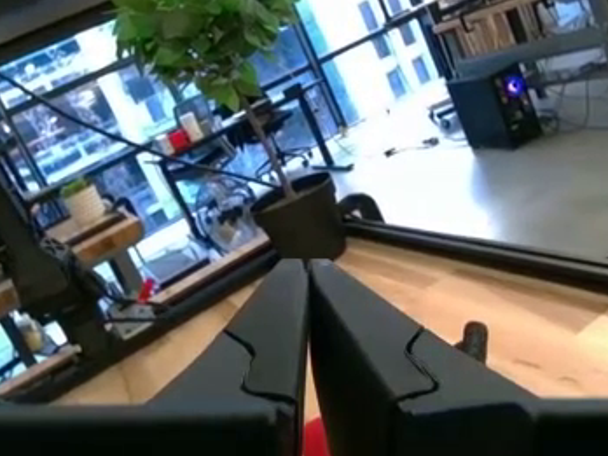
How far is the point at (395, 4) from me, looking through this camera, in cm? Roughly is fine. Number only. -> 495
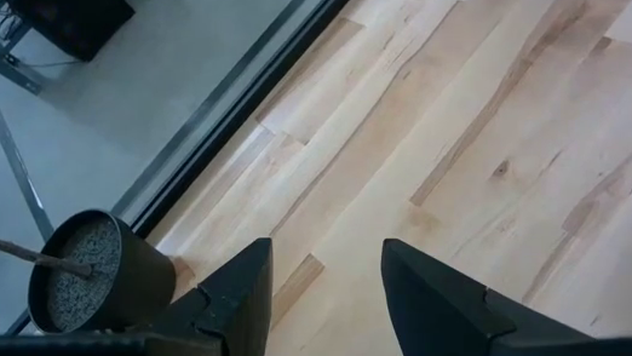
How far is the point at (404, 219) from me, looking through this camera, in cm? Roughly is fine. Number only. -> 36
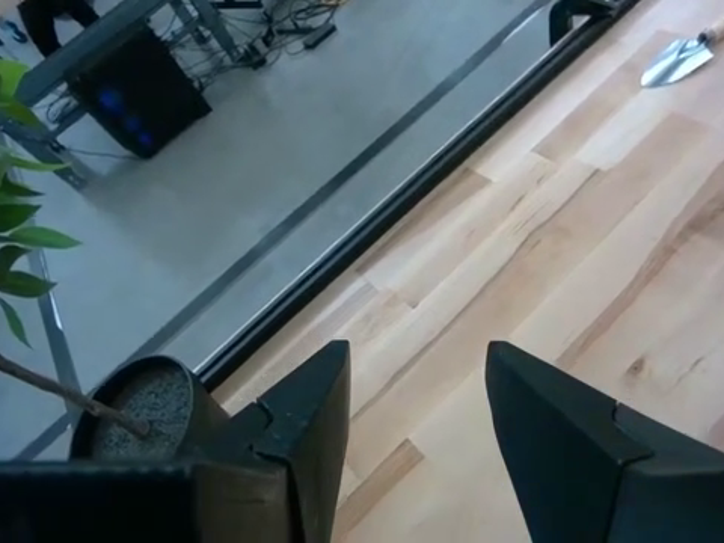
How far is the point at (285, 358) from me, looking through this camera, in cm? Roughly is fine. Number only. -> 50
